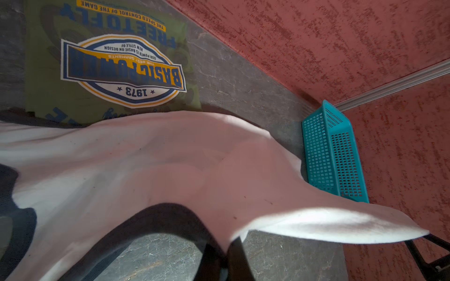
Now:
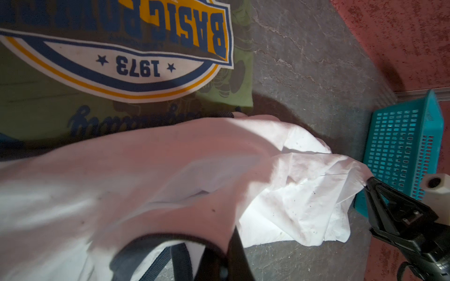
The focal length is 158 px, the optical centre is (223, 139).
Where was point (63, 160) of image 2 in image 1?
[103, 126]
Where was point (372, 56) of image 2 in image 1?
[288, 87]
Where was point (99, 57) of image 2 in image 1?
[118, 87]
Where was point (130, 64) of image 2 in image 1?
[132, 91]
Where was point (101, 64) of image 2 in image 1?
[119, 90]
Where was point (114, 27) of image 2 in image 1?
[125, 75]
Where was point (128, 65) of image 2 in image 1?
[131, 91]
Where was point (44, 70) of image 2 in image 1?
[94, 93]
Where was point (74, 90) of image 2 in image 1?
[106, 101]
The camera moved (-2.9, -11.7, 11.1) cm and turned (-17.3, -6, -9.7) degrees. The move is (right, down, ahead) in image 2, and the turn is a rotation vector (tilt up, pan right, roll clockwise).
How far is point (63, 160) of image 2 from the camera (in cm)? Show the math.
In image 1: (103, 126)
Lens distortion: small
Corrected for the turn = (103, 126) rotated by (17.3, 6, 9.7) degrees = (126, 58)
Parallax in y = 58 - 160 = -102 px
Pixels from centre = 58 - 139 = -81 px
Depth = (focal length × move down - pixels from centre × move ahead) / parallax = (158 × (-11.7) - (-81) × 11.1) / (-102) = (-1848.6 - (-899.1)) / (-102) = -949.5 / (-102) = 9.3 cm
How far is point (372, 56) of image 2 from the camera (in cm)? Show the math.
In image 1: (288, 87)
Lens distortion: small, but non-square pixels can throw off triangulation
Estimated depth ≈ 43.9 cm
